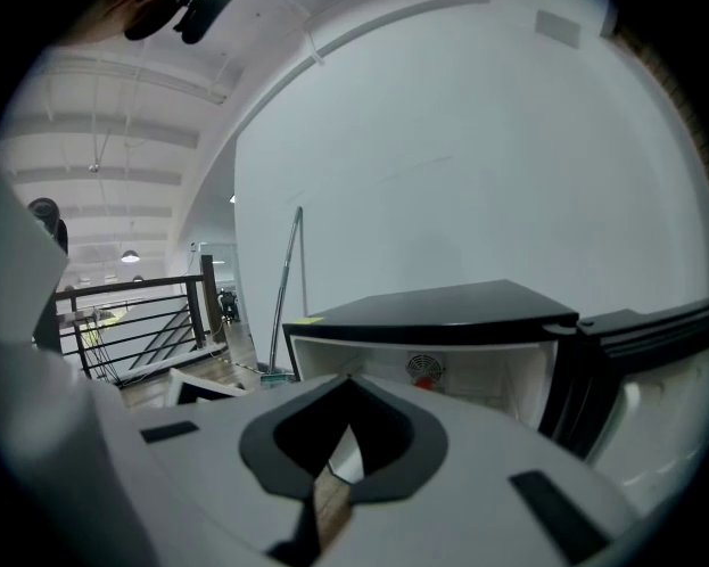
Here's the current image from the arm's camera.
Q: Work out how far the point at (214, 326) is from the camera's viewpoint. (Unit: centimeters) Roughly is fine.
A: I'd estimate 180 centimeters.
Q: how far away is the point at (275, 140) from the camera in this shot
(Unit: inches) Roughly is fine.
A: I'd estimate 34 inches.
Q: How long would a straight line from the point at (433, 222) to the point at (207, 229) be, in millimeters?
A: About 5297 millimeters.
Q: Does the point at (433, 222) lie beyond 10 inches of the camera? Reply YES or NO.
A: YES
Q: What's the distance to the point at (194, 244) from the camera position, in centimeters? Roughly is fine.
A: It's 329 centimeters away.
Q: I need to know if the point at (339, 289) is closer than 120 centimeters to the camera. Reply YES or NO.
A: YES
